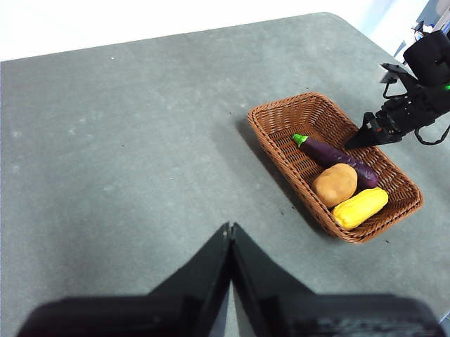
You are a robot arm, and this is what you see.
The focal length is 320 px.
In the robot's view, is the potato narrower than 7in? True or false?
true
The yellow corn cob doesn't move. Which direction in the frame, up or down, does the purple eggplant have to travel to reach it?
down
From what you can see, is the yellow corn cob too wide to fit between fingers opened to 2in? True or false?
false
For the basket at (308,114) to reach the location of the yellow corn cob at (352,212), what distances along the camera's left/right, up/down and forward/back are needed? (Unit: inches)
0.9in right, 7.0in down and 7.1in back
